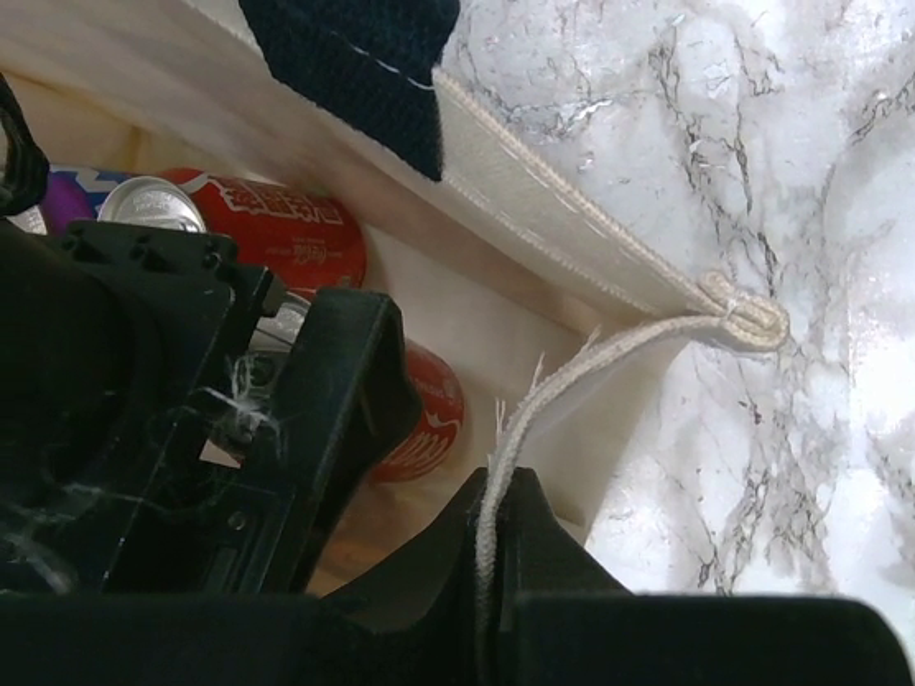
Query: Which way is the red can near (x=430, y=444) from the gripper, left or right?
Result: left
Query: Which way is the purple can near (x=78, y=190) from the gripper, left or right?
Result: left
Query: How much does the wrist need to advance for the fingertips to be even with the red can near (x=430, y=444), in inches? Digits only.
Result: 3.6
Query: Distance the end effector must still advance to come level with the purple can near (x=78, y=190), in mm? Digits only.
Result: 162
